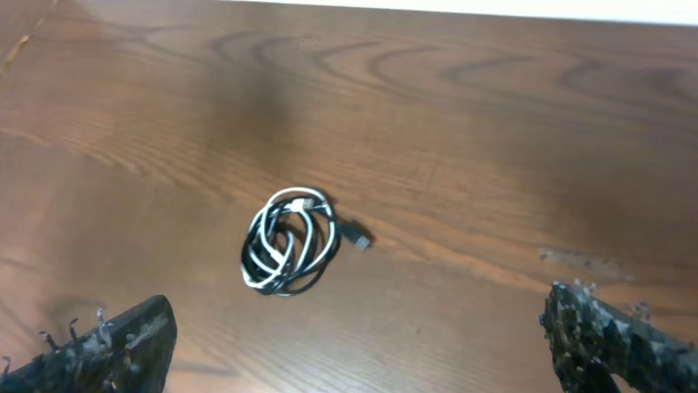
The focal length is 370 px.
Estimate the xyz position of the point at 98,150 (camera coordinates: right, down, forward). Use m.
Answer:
(-0.412, -0.075, 0.604)

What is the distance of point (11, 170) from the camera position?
64.5 centimetres

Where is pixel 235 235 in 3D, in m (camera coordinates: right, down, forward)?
(-0.146, 0.050, 0.476)

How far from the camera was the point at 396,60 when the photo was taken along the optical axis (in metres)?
0.512

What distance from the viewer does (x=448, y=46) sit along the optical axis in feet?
1.640

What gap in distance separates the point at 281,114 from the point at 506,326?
0.389 metres

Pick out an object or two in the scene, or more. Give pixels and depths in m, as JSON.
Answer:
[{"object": "coil", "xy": [292, 242], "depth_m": 0.425}]

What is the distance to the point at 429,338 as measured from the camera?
0.372 metres

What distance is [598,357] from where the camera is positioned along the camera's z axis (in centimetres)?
7.5

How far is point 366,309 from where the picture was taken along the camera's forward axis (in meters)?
0.399

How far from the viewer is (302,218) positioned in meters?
0.455

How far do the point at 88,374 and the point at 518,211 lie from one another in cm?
40.1

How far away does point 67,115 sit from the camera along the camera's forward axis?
66.0 centimetres

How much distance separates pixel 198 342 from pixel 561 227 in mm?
425

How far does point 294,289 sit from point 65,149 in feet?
1.649

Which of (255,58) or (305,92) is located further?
(255,58)

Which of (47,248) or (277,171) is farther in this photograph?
(47,248)

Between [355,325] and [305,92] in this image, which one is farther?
[305,92]
